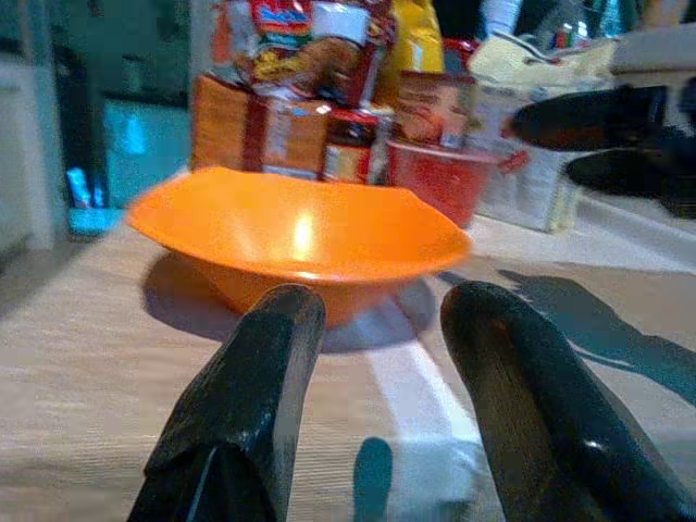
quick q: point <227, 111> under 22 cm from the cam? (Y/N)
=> N.
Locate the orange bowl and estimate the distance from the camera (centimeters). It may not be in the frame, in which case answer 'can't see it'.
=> <299, 234>, 29.9 cm
